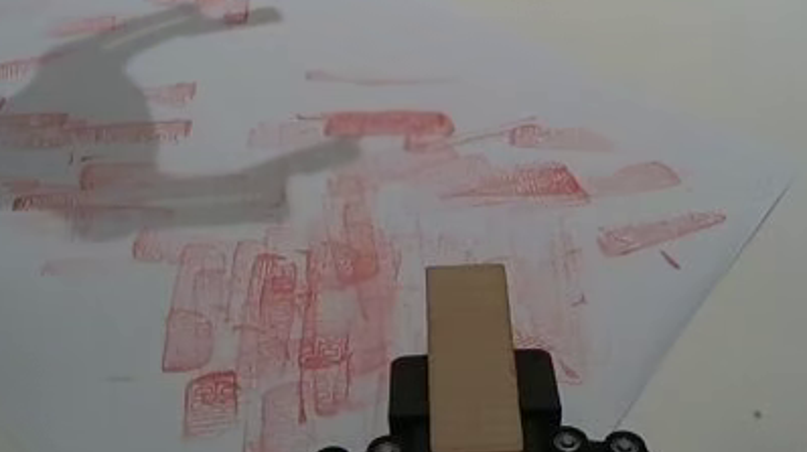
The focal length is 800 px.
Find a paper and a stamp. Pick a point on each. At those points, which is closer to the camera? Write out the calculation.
Paper: pixel (412, 61), depth ≈ 28.2 cm
Stamp: pixel (473, 363), depth ≈ 15.6 cm
Comparison: 15.6 < 28.2
Answer: stamp
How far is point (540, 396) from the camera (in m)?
0.15
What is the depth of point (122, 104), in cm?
25.8
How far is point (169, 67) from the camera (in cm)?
27.2
